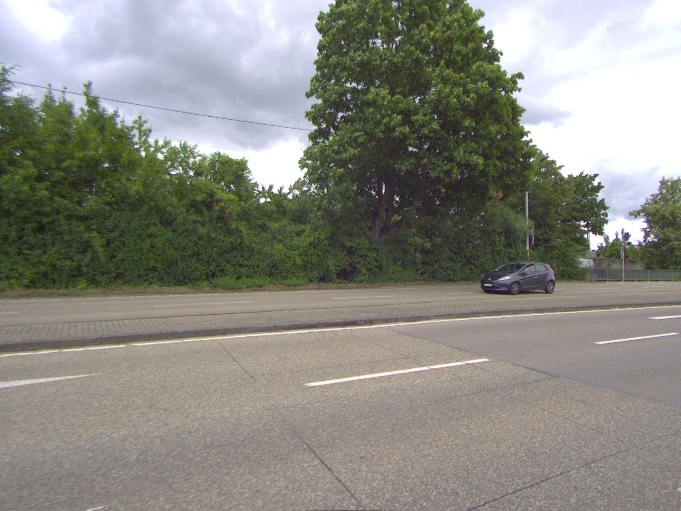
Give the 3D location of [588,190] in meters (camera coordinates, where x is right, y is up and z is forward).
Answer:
(19.51, 4.93, 32.61)

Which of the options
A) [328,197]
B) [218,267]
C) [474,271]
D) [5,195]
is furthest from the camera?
[474,271]

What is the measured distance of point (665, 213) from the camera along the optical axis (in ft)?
134

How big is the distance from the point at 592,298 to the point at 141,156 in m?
17.5

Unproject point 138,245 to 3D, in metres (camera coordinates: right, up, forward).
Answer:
(-7.70, 0.37, 16.18)

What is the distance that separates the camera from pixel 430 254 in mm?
24833

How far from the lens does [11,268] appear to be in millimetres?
14641

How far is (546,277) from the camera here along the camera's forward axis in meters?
19.4

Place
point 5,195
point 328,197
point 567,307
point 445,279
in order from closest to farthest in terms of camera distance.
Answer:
point 567,307
point 5,195
point 328,197
point 445,279

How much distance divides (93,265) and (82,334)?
971 centimetres

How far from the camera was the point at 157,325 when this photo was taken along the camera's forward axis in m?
8.01

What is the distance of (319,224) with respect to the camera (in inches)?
802

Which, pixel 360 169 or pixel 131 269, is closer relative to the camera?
pixel 131 269

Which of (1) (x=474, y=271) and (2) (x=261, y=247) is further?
(1) (x=474, y=271)

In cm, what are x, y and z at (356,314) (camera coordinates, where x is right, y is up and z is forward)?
(37, -130, 956)

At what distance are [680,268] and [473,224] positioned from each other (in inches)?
1211

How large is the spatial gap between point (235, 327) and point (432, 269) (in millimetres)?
18739

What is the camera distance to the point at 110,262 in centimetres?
1574

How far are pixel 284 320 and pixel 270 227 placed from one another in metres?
11.1

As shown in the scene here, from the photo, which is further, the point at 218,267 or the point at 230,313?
the point at 218,267

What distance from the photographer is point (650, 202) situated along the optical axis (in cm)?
4171

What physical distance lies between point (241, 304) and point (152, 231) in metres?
6.43

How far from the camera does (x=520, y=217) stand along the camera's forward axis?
2780 cm
